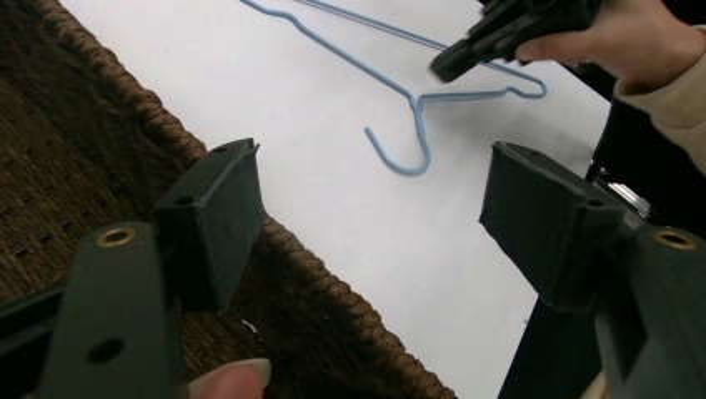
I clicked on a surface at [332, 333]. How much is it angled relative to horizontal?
90 degrees.

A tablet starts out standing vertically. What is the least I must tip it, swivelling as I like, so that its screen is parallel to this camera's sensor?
54 degrees.

